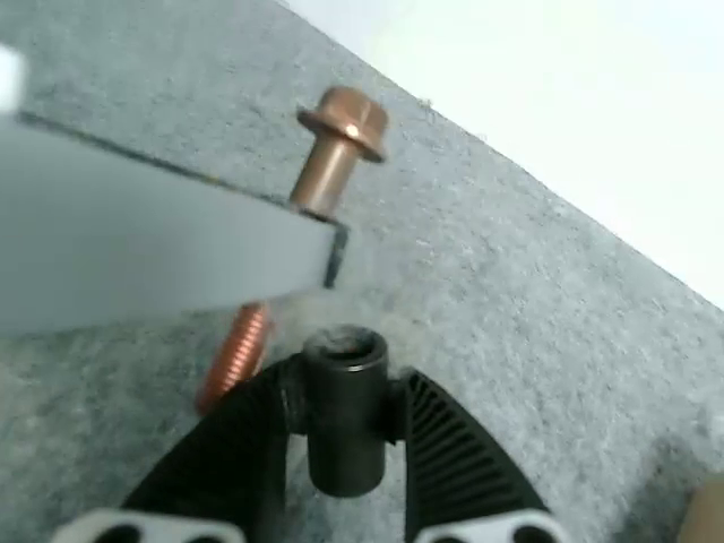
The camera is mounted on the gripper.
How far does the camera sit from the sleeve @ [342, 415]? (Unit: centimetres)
Roughly 10.9 centimetres.

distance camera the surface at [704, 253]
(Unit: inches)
I'd say 15.9 inches.

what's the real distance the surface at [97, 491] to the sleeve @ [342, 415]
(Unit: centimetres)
11.3 centimetres

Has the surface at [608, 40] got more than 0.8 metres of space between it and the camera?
no

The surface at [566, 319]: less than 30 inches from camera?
yes

